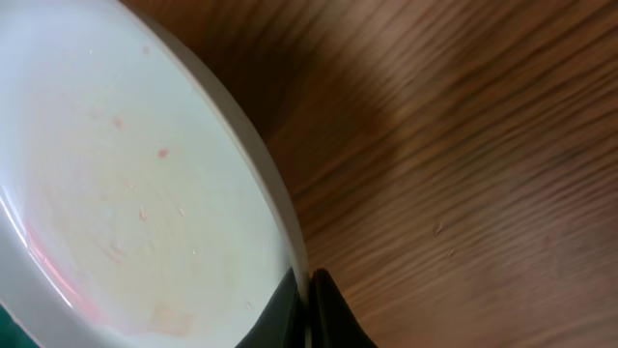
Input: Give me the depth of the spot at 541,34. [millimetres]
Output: about 140mm
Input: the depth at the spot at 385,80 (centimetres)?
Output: about 16.8cm
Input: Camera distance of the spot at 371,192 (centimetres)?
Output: about 19.3cm
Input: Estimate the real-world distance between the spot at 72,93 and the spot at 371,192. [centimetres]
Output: about 15.5cm
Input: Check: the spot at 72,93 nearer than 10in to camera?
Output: yep
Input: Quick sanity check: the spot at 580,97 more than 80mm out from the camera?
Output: yep
